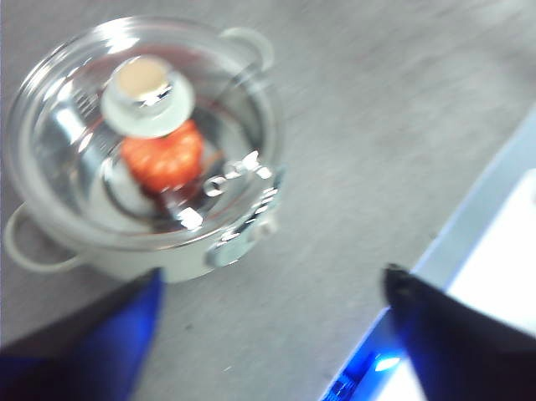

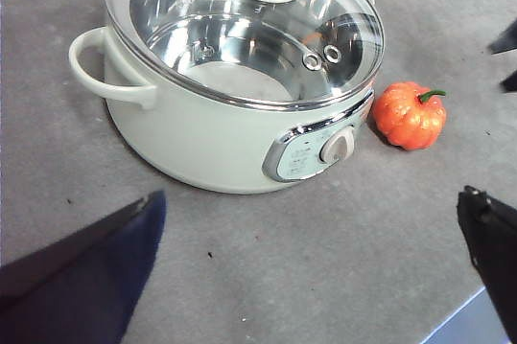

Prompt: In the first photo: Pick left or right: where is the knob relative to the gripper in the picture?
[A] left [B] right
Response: A

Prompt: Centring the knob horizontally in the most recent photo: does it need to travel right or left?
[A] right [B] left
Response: B

